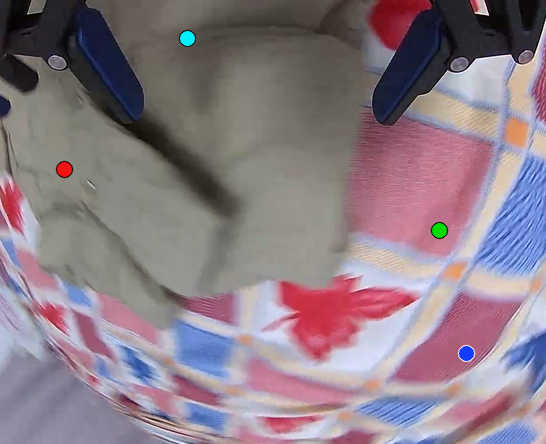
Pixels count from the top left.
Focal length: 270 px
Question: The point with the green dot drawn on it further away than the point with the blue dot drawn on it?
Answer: no

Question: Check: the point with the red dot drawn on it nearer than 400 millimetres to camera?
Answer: yes

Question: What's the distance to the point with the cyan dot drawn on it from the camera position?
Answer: 146 millimetres

